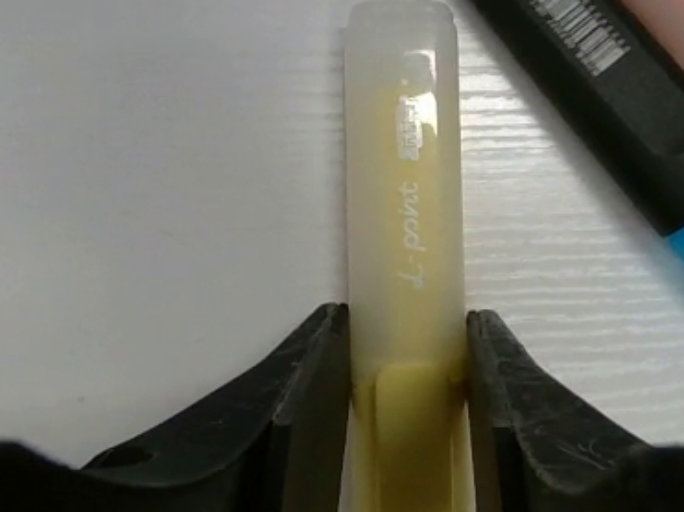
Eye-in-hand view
Depth reading at the spot at column 275, row 135, in metres?
Answer:
0.155
Tell me whether the spot at column 76, row 481 is closer to the camera than the spot at column 30, row 387.
Answer:
Yes
How far off is the spot at column 428, row 463 from whoever took this picture, in metres?
Answer:
0.137
What is the distance between the camera and the spot at column 646, row 231, in metres?
Answer:
0.153
From the camera, how far is the spot at column 423, row 468, in metres?
Answer:
0.137
Find the distance between the spot at column 646, row 231 and the spot at column 428, row 463. Give it in metres.
Answer:
0.070
Need depth of the spot at column 625, row 409 from the camera. Give it in metres.
Answer:
0.151
